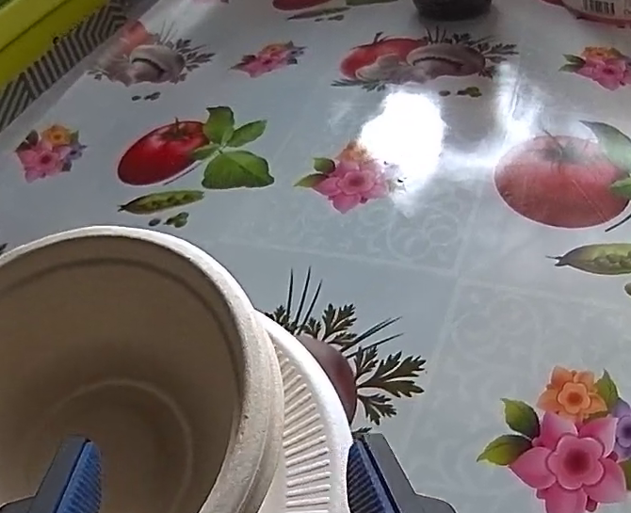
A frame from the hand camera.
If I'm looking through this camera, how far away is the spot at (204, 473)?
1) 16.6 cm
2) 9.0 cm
1) 16.6 cm
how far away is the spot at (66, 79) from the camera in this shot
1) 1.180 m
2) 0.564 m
2) 0.564 m
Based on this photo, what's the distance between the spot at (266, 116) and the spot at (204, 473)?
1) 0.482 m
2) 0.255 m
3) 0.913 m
2) 0.255 m
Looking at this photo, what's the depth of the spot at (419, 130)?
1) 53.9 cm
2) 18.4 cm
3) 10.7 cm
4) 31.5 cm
4) 31.5 cm
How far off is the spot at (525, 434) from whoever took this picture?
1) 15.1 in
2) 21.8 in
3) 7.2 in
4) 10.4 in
3) 7.2 in
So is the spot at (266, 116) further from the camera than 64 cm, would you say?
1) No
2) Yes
1) No
